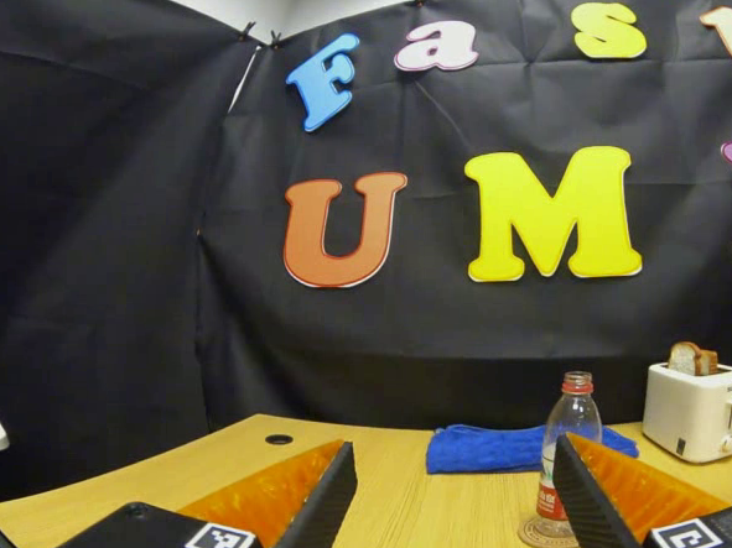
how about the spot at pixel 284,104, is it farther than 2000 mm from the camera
nope
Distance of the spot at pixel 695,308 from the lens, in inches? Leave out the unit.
19.9
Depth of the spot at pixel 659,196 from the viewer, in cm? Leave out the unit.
56.0
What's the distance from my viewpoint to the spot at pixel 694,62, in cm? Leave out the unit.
52.8
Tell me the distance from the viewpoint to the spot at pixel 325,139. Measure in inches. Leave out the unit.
37.1
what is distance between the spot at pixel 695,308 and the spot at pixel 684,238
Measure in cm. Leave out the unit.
15.1
